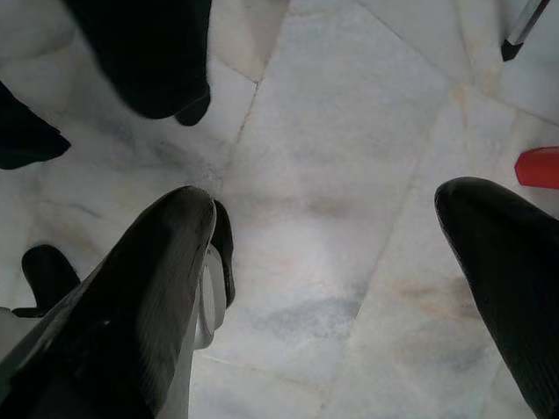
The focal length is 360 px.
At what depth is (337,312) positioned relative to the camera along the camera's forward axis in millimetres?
669

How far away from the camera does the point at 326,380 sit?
0.690m

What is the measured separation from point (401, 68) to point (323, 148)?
0.198 metres

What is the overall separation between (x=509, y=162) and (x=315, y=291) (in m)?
0.441

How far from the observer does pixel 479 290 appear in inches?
3.39

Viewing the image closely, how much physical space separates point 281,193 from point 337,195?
100 millimetres

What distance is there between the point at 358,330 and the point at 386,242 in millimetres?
179

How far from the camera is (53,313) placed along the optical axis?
0.065m

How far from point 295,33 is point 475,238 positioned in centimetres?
59.9

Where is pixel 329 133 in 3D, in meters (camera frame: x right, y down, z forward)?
(0.088, -0.135, 0.626)

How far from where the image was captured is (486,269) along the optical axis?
82 mm

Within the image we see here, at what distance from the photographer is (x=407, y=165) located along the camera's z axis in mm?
648

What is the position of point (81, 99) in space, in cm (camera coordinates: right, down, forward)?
(-32.6, -18.1, 58.0)

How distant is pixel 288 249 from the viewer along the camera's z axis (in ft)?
2.114

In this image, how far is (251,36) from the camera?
1.947 ft

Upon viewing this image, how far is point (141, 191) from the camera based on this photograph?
0.609 meters

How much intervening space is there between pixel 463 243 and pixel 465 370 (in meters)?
0.770

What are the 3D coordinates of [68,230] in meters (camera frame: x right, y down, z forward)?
(-0.361, 0.036, 0.607)
